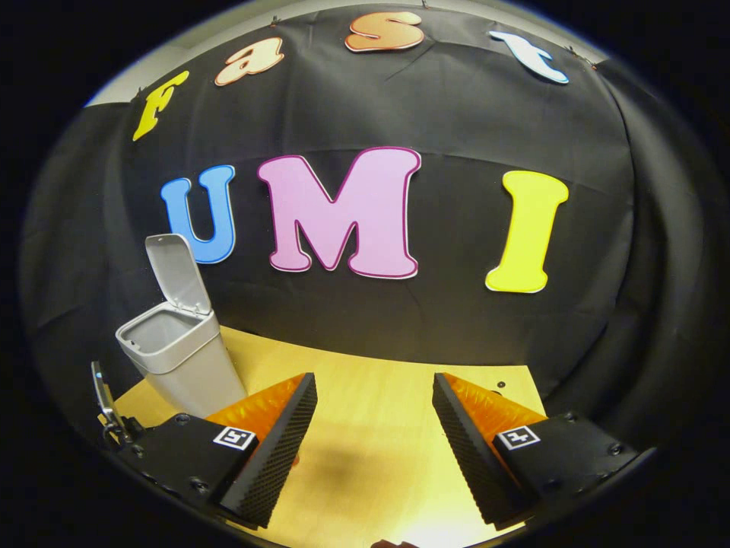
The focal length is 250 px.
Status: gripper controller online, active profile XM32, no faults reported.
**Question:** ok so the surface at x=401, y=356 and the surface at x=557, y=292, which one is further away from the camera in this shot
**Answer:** surface at x=401, y=356

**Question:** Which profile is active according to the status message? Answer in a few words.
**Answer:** Profile XM32

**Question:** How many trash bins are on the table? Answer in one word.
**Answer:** One

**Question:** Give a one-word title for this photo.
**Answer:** Workspace

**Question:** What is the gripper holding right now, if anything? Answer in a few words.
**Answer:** Nothing, it's empty

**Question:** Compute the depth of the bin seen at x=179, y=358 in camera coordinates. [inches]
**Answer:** 14

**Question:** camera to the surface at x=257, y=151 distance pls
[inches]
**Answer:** 21

